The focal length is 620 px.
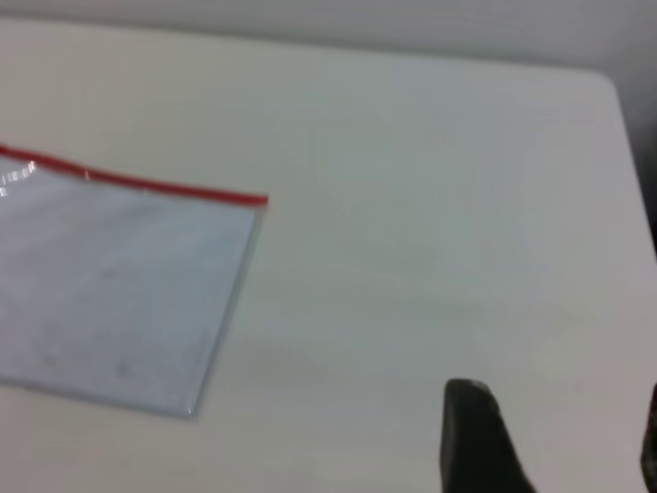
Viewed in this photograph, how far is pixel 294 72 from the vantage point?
0.755 m

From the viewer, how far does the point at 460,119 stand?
28.11 inches

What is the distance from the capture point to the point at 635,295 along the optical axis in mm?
583

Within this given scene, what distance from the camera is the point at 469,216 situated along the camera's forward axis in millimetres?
633

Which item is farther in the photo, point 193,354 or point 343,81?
point 343,81

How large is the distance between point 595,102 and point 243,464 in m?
0.569

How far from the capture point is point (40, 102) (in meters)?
0.711

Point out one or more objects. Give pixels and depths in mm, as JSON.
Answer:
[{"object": "bag", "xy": [114, 289], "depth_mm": 570}]

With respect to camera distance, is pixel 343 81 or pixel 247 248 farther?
pixel 343 81

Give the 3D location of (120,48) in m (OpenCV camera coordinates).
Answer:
(-0.248, -0.249, 0.773)

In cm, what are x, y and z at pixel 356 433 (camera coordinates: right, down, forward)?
(2.7, 14.6, 50.1)

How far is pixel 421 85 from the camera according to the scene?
747mm

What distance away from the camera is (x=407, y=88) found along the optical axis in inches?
29.22

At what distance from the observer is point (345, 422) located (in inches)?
19.92

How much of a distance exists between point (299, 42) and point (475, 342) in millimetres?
461

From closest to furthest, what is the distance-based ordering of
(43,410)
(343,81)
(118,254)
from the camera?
(43,410)
(118,254)
(343,81)

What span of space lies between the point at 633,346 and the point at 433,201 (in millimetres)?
226

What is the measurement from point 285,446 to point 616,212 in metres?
0.408
